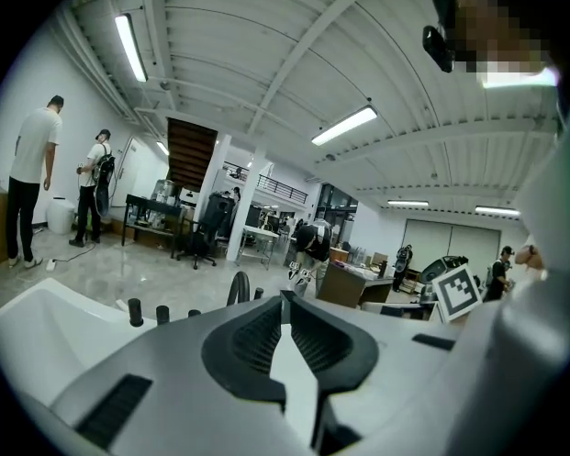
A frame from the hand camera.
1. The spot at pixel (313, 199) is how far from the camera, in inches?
Looks like 228.1 in.
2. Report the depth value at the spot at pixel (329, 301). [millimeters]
Close to 1322 mm.
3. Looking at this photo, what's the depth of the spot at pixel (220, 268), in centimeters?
231.3 cm or so.
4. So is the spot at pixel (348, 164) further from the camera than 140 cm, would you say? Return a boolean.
True
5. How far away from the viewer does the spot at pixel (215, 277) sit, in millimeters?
Depth: 1928 mm.
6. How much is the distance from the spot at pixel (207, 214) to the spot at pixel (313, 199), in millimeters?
Straight line: 4222 mm.
